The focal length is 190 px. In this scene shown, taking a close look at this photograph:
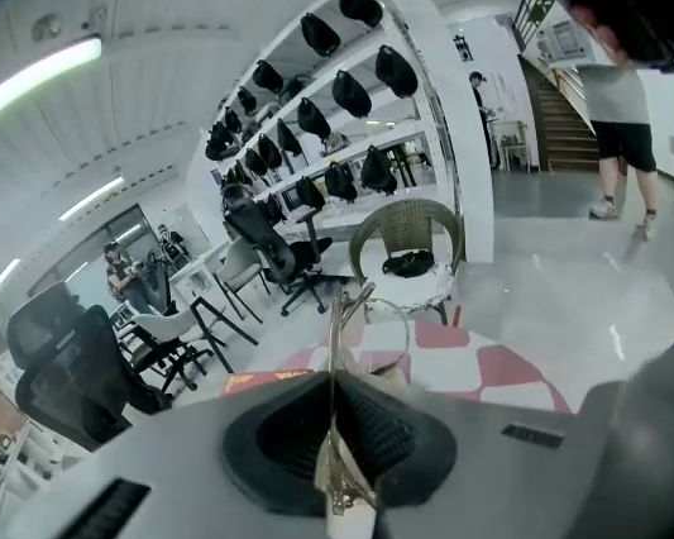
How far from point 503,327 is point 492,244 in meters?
0.665

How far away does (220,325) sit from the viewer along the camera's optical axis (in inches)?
76.52

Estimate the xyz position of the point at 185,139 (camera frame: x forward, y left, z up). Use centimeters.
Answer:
(252.5, 271.6, 241.4)

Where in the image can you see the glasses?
(339, 325)

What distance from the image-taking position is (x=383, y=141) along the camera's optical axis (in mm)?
856

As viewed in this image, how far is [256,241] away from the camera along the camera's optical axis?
4.734 feet

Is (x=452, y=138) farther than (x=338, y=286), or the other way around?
(x=338, y=286)

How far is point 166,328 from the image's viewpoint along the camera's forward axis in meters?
0.882

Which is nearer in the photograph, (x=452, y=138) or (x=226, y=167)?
(x=452, y=138)

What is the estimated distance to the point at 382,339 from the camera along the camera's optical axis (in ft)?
1.053

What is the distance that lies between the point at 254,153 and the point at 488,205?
177.3 centimetres

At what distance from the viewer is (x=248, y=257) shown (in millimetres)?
1551

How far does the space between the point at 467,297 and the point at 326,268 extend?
119.8 cm

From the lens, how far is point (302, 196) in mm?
1261

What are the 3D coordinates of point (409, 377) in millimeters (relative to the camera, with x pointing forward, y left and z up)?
(243, -106, -155)

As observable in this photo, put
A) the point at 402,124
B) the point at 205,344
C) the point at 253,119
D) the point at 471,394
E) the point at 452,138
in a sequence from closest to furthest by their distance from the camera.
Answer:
the point at 471,394
the point at 402,124
the point at 452,138
the point at 253,119
the point at 205,344

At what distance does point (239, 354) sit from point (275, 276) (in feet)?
2.490

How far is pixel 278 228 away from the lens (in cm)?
175.3
